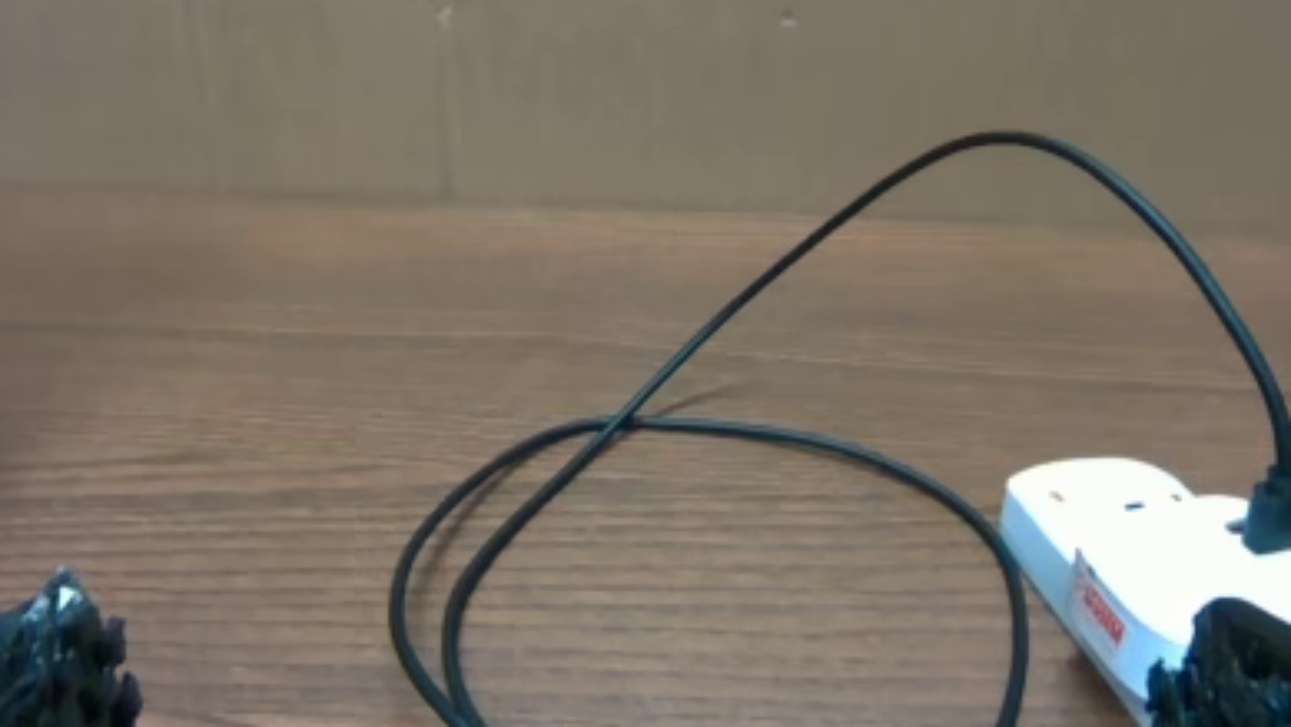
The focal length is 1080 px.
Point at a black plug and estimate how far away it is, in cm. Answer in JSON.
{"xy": [1282, 492], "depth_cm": 27.8}
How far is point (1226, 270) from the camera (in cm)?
56.7
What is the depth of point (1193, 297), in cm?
53.9
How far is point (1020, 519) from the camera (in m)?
0.355
